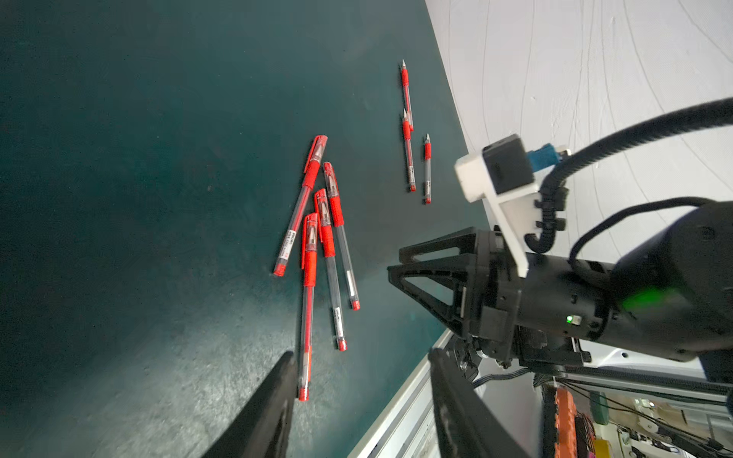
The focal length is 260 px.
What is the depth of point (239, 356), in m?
0.180
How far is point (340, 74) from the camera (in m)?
0.326
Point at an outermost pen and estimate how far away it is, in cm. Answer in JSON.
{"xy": [332, 188], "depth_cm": 26.7}
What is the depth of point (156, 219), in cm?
16.0
